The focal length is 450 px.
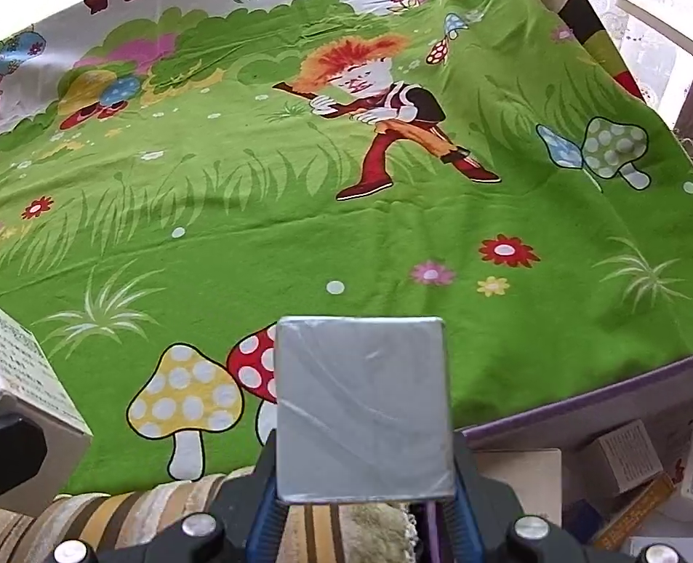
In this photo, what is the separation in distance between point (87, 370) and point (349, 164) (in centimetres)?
22.9

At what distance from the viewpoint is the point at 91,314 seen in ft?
0.83

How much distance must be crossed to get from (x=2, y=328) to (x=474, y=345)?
0.20m

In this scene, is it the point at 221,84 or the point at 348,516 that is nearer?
the point at 348,516

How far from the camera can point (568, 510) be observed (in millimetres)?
212

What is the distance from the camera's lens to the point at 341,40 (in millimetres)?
450

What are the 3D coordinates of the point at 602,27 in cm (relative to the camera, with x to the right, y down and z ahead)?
(20.7, -21.9, 28.4)

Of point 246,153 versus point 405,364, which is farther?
point 246,153

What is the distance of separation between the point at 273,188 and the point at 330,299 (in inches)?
4.42

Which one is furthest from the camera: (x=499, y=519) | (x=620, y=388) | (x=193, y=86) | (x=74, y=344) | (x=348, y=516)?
(x=193, y=86)

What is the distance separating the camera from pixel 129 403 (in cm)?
21.3

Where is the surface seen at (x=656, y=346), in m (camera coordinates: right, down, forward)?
(0.173, 0.033, 0.205)

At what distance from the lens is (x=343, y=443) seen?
93 millimetres

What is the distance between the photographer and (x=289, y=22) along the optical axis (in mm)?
473

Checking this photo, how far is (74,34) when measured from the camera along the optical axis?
47.3 cm

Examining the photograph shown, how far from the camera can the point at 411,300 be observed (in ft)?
0.79

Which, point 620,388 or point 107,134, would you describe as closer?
point 620,388

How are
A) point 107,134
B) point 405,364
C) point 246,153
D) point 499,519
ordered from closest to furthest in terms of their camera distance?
point 499,519
point 405,364
point 246,153
point 107,134

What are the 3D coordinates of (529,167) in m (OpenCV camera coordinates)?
(0.128, -0.083, 0.294)

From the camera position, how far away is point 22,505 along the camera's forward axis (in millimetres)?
92

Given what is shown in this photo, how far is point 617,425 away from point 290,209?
26.2 cm

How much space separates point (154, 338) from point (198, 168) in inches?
6.31

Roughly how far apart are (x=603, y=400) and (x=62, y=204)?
432 millimetres
